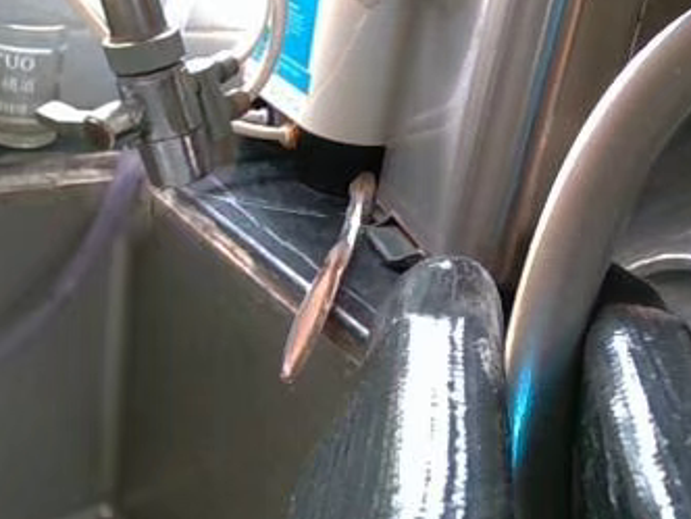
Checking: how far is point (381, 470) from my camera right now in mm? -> 63 millimeters
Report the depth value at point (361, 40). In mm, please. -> 393 millimeters
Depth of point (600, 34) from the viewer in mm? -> 318 millimeters
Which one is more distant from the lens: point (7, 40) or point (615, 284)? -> Point (7, 40)
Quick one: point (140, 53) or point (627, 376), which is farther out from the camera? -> Point (140, 53)
